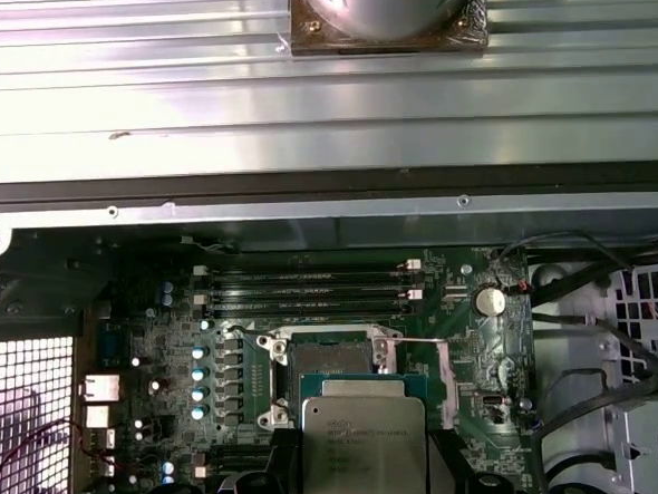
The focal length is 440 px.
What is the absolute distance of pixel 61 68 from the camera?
14.76 inches

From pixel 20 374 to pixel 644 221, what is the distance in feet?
1.202

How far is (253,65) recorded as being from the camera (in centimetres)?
36.8

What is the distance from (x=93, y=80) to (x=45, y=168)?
84mm

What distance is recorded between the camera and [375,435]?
14.5cm

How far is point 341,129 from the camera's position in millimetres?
356

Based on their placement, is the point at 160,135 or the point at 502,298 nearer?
the point at 502,298

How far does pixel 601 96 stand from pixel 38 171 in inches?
17.96

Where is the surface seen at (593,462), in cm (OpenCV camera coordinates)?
(18.4, 14.9, 29.7)

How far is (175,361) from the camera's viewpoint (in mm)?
312

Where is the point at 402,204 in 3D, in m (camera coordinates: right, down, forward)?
(0.028, -0.016, 0.171)

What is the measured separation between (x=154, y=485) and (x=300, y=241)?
19.7cm

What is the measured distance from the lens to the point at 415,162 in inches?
13.68

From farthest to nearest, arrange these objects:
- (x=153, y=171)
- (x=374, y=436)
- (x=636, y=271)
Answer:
(x=153, y=171) > (x=636, y=271) > (x=374, y=436)

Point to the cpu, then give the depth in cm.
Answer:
(361, 448), 14.5 cm

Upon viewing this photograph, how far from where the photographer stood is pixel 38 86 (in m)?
0.372

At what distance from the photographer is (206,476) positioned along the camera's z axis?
28.7 centimetres

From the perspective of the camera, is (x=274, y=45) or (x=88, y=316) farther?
(x=274, y=45)
